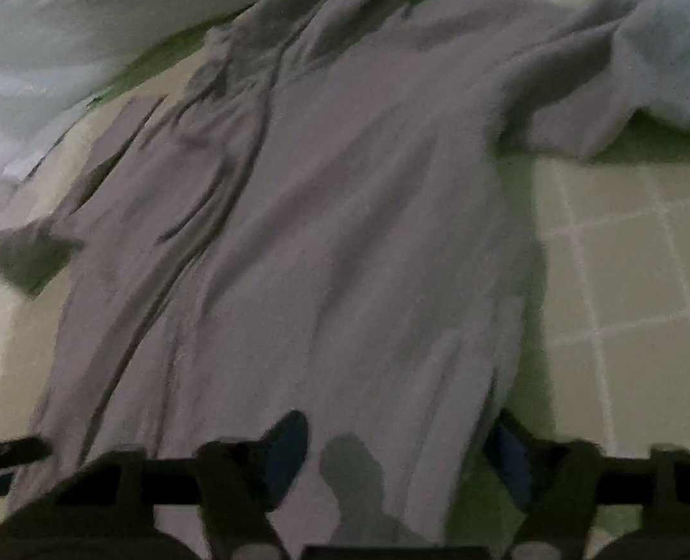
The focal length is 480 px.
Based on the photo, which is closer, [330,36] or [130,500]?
[130,500]

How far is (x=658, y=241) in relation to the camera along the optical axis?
0.12 meters

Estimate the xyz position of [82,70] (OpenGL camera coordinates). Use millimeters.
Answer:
(-420, 330, -611)

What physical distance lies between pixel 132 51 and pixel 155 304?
1.701 ft

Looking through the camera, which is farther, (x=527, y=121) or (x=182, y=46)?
(x=182, y=46)

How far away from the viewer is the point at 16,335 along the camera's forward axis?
0.37m

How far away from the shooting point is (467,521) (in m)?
0.11

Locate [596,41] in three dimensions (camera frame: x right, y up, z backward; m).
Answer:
(0.101, 0.102, -0.160)

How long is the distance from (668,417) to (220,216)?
0.22 metres

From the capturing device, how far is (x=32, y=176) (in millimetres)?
690

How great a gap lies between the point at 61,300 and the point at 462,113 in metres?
0.33

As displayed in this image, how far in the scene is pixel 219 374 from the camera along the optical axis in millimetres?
181

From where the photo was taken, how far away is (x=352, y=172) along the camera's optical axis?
0.640ft

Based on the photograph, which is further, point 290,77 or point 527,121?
point 290,77

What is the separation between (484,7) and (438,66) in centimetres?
4.8

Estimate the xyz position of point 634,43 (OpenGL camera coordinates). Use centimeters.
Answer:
(11.4, 9.9, -14.9)

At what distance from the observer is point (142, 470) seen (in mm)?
79

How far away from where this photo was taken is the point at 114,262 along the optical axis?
0.30 meters

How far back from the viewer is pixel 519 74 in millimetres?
170

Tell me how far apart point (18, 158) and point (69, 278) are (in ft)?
2.08

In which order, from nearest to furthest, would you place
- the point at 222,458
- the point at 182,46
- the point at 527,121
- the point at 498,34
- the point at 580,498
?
the point at 580,498
the point at 222,458
the point at 527,121
the point at 498,34
the point at 182,46

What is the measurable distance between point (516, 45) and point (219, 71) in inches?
9.32

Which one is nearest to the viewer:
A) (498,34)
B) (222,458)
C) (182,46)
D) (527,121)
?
(222,458)
